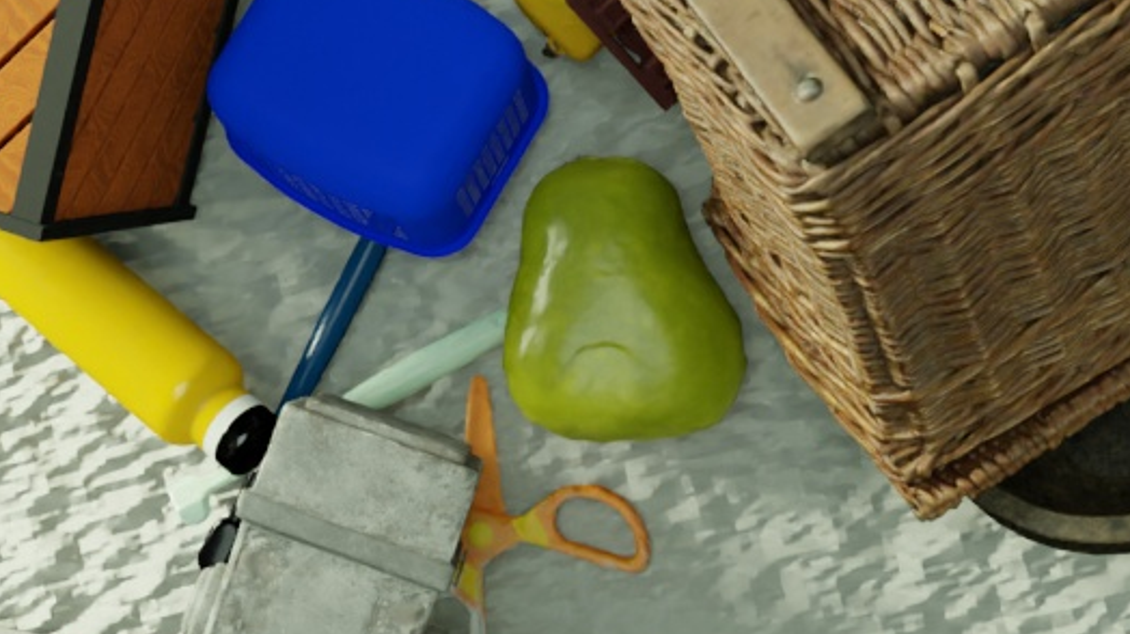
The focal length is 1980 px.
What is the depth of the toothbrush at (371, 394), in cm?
77.0
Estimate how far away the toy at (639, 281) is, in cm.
73.4
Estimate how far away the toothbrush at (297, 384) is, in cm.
78.6
